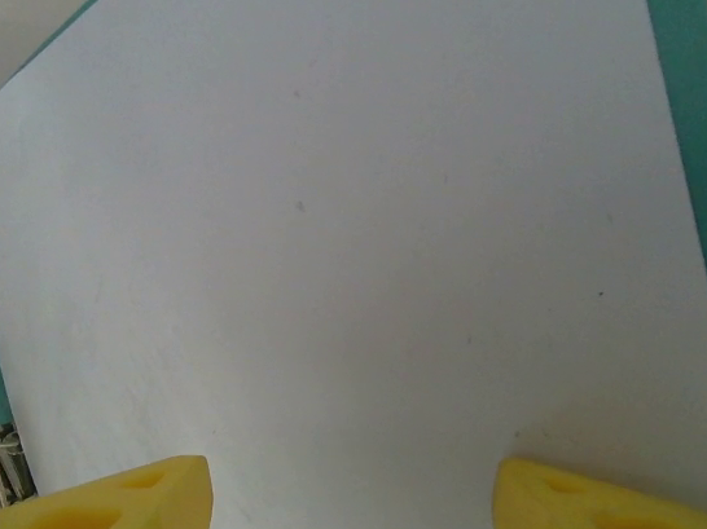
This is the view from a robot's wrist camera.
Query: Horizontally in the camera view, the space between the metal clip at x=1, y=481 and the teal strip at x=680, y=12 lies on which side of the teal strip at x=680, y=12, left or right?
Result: Left
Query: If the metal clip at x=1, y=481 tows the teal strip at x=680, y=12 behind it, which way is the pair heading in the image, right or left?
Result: Left
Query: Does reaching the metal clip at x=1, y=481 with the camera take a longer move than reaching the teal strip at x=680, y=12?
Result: Yes
